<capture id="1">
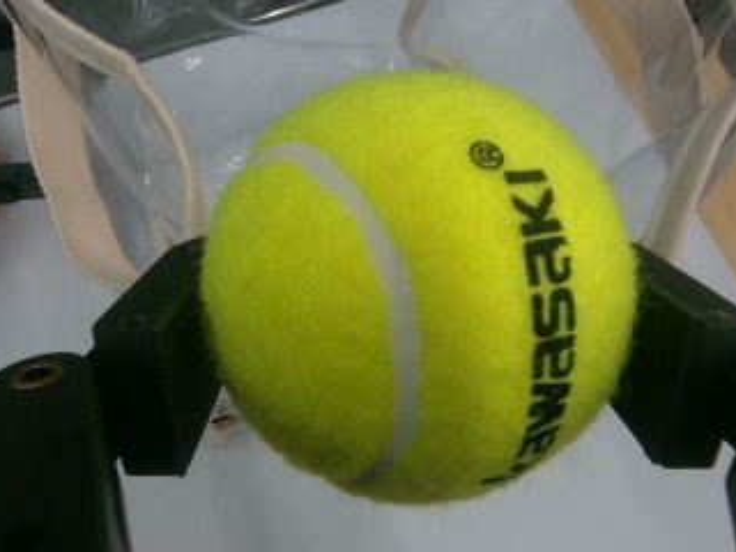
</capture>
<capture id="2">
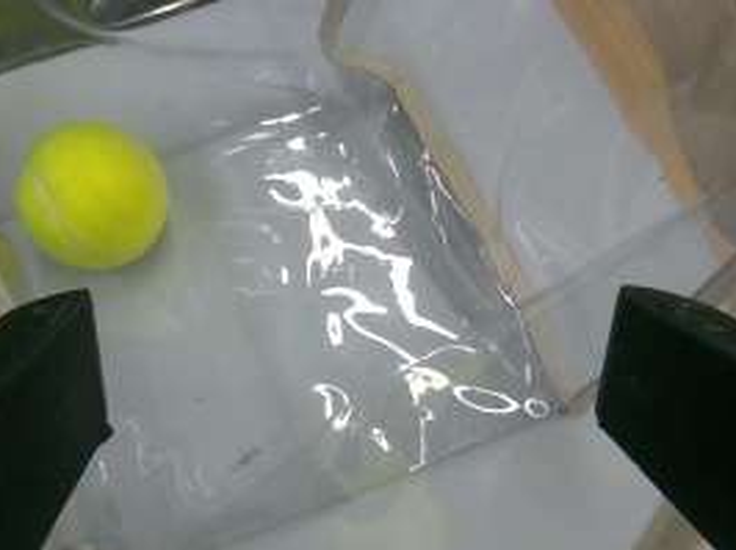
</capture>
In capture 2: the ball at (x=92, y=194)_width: 6.4 cm
